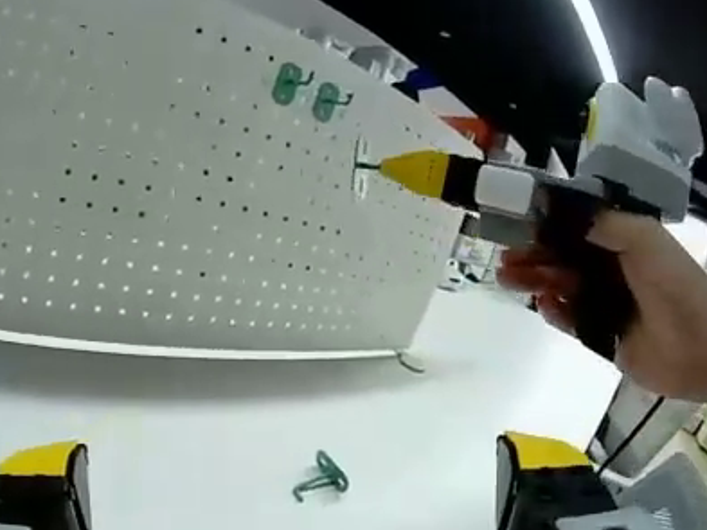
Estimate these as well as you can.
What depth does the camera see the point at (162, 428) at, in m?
0.27
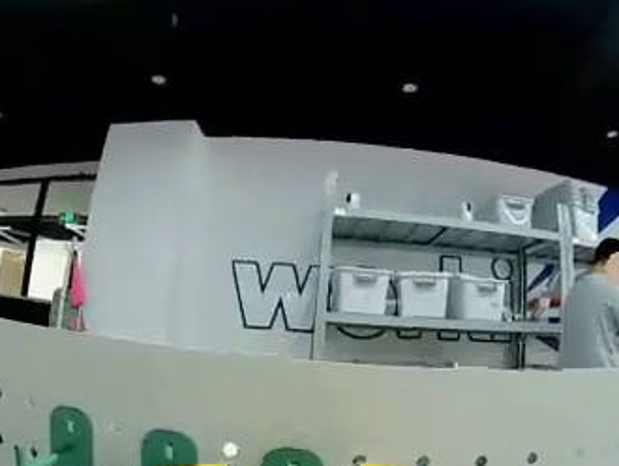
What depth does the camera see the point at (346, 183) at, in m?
2.79
